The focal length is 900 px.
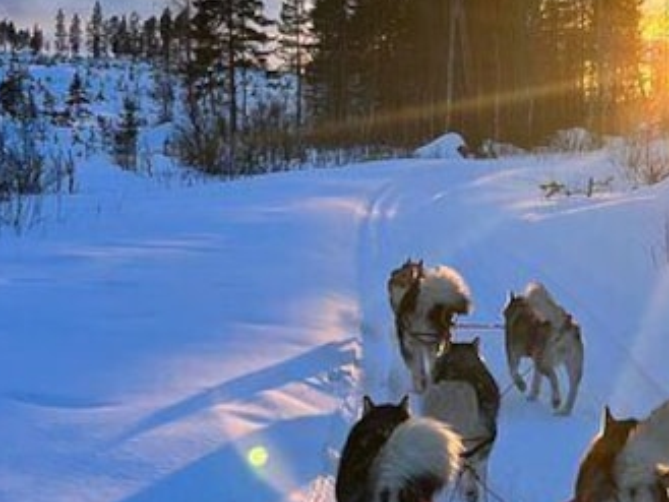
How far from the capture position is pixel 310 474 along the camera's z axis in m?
5.53

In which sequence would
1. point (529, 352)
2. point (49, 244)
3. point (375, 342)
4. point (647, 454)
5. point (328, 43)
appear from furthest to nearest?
1. point (328, 43)
2. point (49, 244)
3. point (375, 342)
4. point (529, 352)
5. point (647, 454)

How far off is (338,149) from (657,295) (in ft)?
101

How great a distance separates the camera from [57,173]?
19.9 meters

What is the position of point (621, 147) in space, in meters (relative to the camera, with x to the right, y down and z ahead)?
(9.27, -3.31, 28.03)

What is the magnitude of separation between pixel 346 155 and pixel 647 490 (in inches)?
1312

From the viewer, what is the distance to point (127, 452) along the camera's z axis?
5.30 meters

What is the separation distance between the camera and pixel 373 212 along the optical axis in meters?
16.8

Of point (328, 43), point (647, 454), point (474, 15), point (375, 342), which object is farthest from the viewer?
point (328, 43)

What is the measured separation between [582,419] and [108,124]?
56.3 m

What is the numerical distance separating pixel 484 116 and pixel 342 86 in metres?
14.7

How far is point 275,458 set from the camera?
221 inches

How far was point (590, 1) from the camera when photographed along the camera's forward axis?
42.8 m

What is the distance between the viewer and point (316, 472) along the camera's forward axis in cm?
557

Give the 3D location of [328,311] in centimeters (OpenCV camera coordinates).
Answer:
(-3, 59, 930)

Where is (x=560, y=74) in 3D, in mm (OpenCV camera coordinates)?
(12255, -9661, 47467)

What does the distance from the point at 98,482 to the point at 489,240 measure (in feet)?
29.8

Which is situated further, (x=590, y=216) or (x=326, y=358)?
(x=590, y=216)

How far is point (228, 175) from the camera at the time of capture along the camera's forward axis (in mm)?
28953

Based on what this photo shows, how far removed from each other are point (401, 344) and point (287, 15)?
199 feet

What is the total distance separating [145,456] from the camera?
527 cm

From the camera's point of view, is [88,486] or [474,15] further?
[474,15]

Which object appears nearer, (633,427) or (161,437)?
(633,427)
